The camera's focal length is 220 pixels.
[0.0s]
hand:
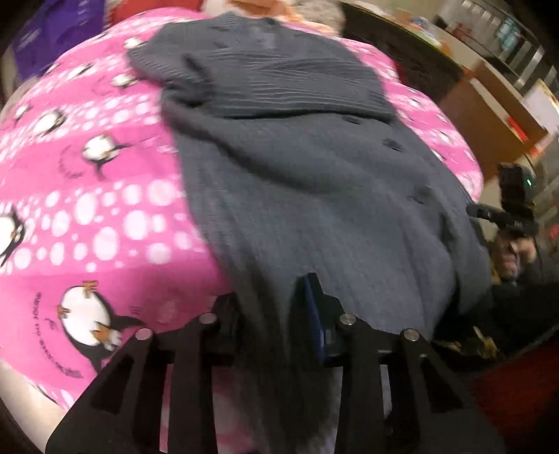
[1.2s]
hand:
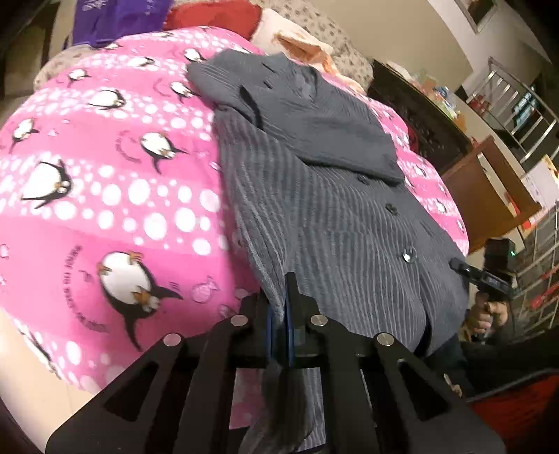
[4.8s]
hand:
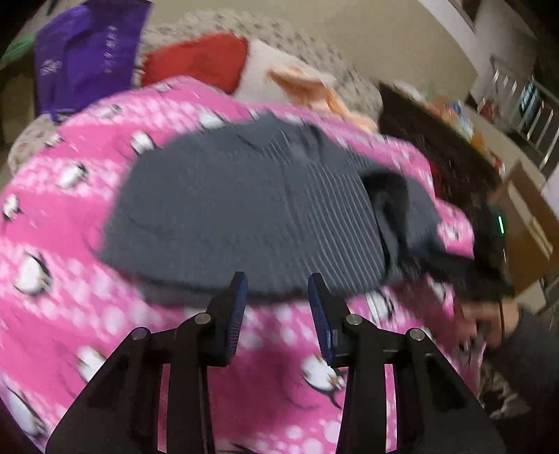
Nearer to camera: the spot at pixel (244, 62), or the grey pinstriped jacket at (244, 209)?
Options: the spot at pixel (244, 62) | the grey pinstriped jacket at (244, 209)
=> the grey pinstriped jacket at (244, 209)
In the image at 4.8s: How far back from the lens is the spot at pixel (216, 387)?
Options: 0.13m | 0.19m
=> 0.13m
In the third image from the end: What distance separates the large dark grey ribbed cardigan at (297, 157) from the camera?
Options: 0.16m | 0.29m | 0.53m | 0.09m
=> 0.16m
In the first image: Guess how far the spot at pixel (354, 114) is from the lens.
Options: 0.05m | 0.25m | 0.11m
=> 0.25m
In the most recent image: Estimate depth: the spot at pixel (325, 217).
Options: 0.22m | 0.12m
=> 0.22m
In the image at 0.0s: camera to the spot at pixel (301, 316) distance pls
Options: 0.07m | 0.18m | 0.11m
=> 0.11m
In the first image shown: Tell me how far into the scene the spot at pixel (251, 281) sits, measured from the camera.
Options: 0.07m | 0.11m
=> 0.11m
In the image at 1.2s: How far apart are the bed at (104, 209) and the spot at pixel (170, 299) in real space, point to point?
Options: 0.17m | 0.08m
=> 0.08m
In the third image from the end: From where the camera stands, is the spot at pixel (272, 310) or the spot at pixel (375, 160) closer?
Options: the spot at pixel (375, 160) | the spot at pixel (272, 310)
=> the spot at pixel (272, 310)
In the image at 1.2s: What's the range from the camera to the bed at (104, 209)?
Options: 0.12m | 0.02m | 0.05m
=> 0.12m
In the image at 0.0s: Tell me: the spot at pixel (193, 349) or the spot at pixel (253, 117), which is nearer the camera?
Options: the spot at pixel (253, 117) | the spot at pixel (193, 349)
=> the spot at pixel (193, 349)
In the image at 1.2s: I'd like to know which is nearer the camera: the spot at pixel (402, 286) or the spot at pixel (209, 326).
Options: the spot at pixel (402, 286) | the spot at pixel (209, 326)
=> the spot at pixel (209, 326)
